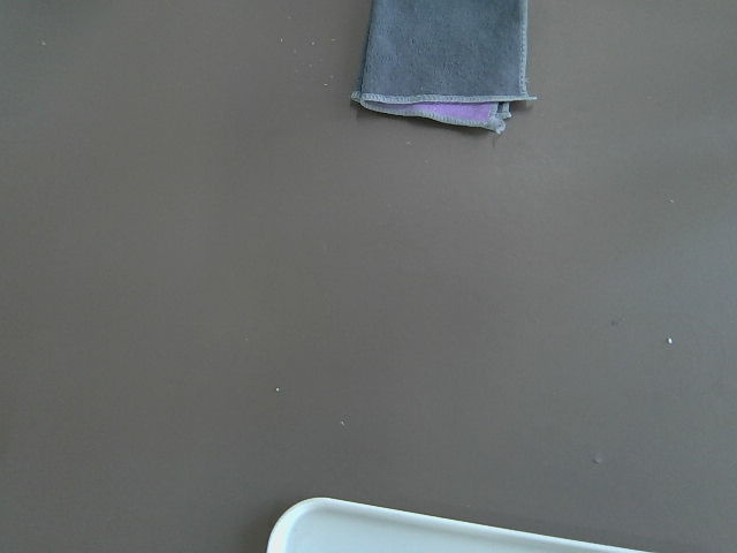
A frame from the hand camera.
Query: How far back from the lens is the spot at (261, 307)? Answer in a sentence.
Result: The depth is 39.4 centimeters.
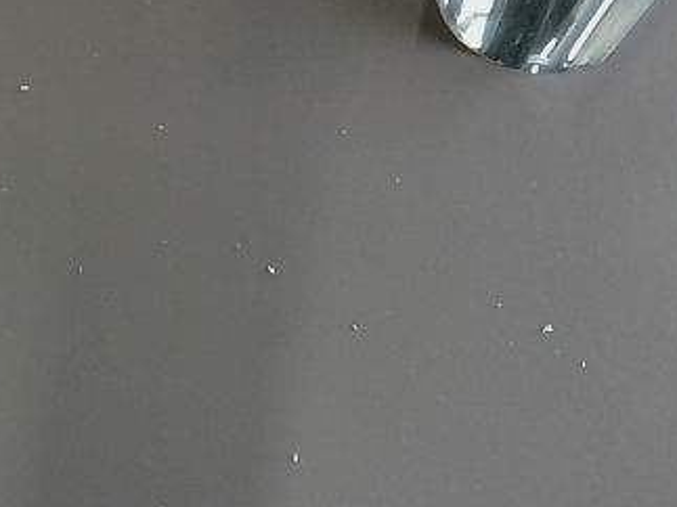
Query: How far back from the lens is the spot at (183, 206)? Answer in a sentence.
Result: The depth is 36.2 centimeters.
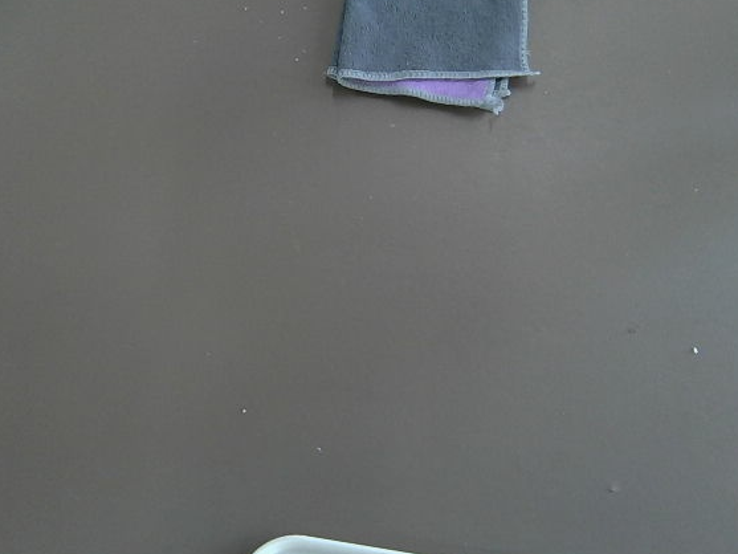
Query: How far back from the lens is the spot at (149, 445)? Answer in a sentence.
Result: The depth is 37.6 centimeters.
